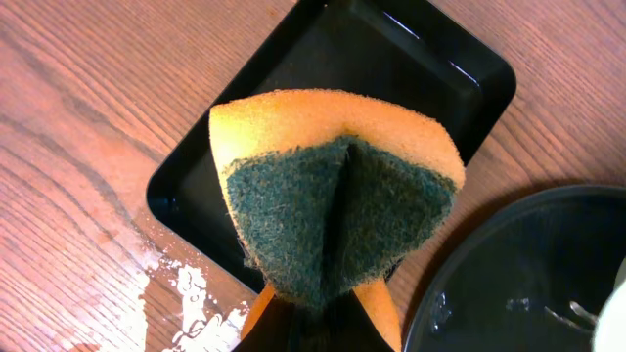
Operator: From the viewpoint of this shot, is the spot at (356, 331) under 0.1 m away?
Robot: yep
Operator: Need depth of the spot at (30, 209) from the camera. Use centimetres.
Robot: approximately 25.6 cm
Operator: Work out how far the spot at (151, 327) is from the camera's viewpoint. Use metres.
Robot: approximately 0.257 m
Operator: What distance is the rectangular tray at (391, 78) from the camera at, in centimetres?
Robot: approximately 29.1 cm
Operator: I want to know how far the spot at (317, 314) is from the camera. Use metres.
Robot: approximately 0.071 m
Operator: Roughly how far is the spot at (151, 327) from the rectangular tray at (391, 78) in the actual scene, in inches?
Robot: approximately 11.7 in
